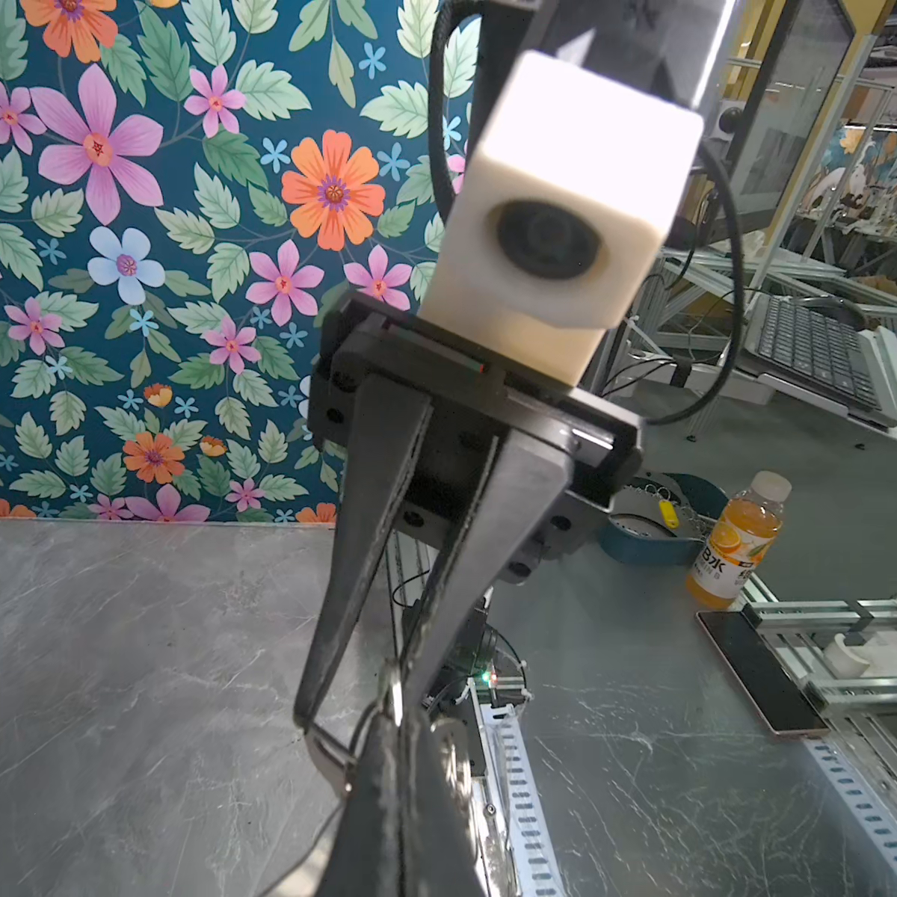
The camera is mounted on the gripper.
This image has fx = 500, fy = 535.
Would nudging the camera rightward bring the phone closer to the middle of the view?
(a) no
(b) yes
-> b
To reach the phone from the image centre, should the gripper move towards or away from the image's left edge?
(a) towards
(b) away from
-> b
